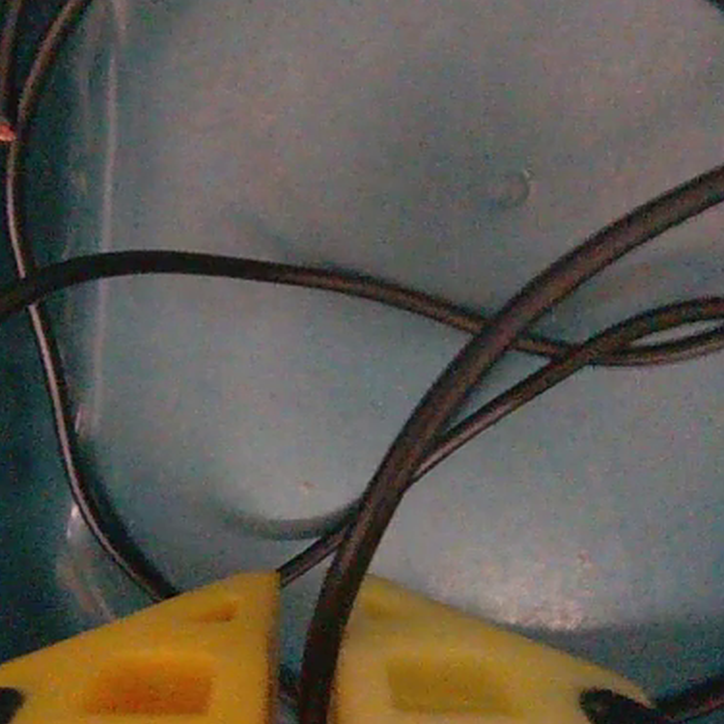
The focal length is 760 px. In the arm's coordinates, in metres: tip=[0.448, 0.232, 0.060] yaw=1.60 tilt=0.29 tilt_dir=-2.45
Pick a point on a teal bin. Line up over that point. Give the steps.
Teal bin: pixel (508, 128)
Where the gripper would land: (340, 487)
Error right in the picture ≈ 0.024 m
Error up in the picture ≈ 0.059 m
Picture right, in the arm's axes = (cos(yaw), sin(yaw)) = (cos(1.60), sin(1.60)) = (-0.029, 1.000)
Picture up, in the arm's axes = (-sin(yaw), cos(yaw)) = (-1.000, -0.029)
Move = error right × picture right + error up × picture up = 0.024 × (-0.029, 1.000) + 0.059 × (-1.000, -0.029) = (-0.060, 0.022) m
Target = tip + move = (0.448, 0.232) + (-0.060, 0.022) = (0.388, 0.254) m
Distance to move = √((-0.060)² + 0.022²) = 0.064 m
Lined up to begin with (within 0.02 m)? 0.064 ≥ 0.02, so no
